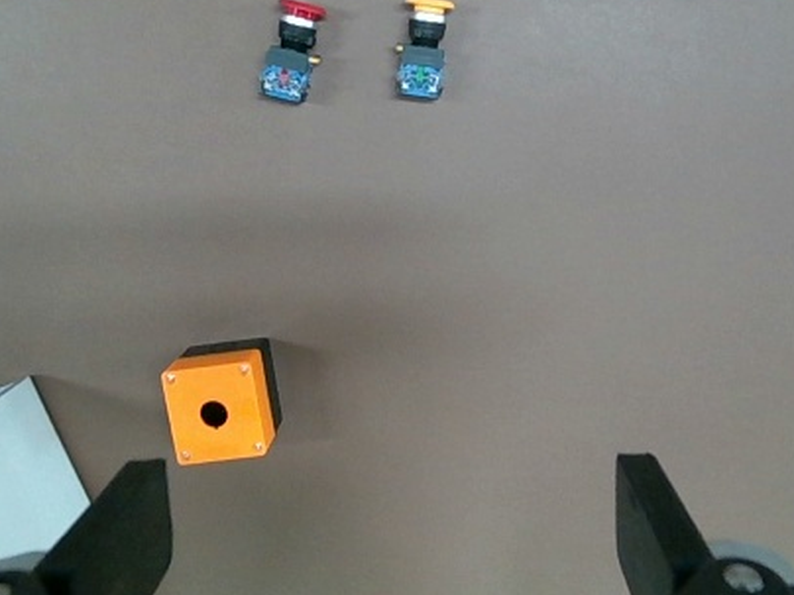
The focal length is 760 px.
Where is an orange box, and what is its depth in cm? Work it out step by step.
Location: (223, 397)
Opposite edges: (167, 410), (276, 394)
Apparent size = √((276 − 167)² + (410 − 394)²) = 110 px
Actual size ≈ 8.5 cm
Distance from the camera = focal length × actual size ÷ apparent size = 760 × 8.5 ÷ 110 = 58.7 cm
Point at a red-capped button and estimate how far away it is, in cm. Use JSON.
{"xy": [295, 8], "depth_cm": 58.7}
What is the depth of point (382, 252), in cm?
64.0
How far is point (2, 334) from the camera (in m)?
0.650
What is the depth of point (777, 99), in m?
0.622
